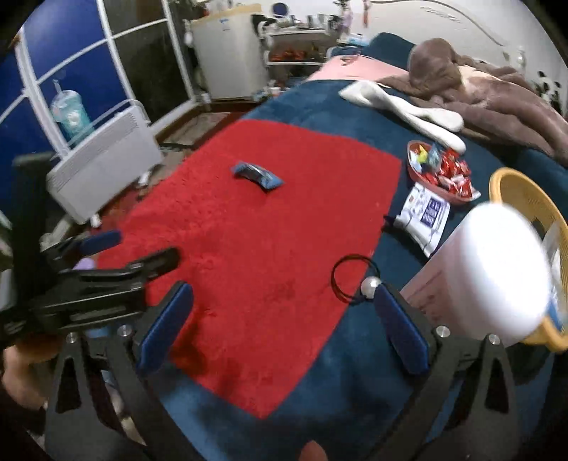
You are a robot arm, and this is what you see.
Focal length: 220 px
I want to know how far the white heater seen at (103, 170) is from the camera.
about 0.953 m
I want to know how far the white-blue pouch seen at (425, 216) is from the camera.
about 0.241 m
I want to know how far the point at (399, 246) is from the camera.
about 0.247 m
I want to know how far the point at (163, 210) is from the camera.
about 0.308 m
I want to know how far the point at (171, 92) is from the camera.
about 1.497 m
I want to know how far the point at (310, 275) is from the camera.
about 0.233 m
